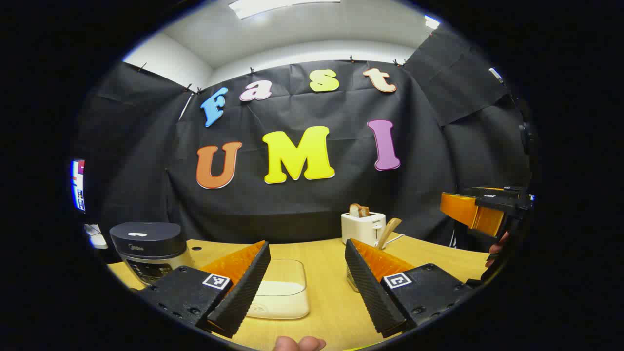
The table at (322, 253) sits 51.9 cm from the camera.
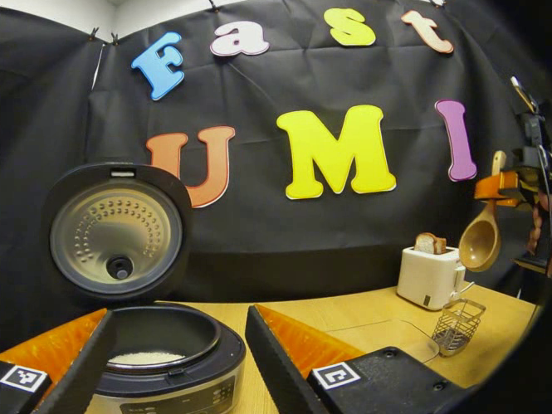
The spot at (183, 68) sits 79.1 cm from the camera.
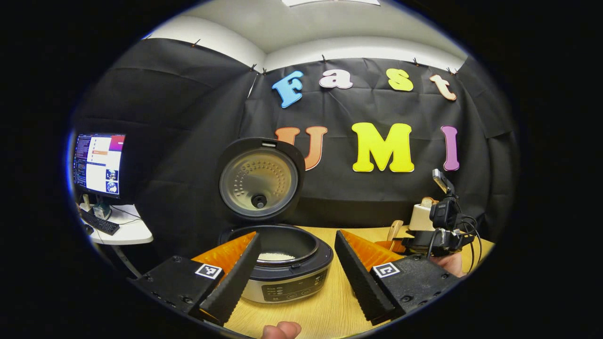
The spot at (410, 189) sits 59.5 cm from the camera.
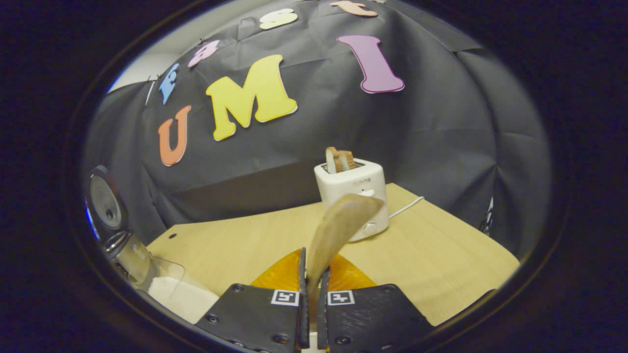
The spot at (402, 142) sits 44.9 cm from the camera.
